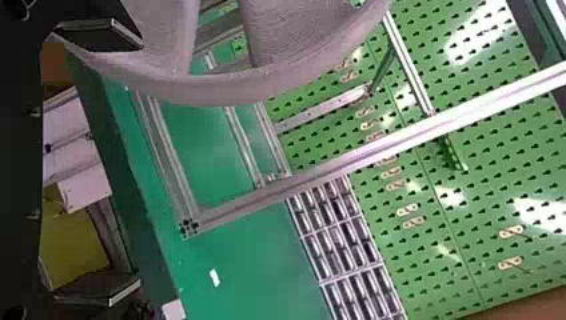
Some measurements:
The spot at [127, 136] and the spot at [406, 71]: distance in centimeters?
59.3 centimetres

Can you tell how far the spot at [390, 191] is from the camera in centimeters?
108.0 centimetres

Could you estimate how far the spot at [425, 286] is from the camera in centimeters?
105.8 centimetres

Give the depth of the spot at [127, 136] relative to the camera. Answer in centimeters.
29.3 centimetres

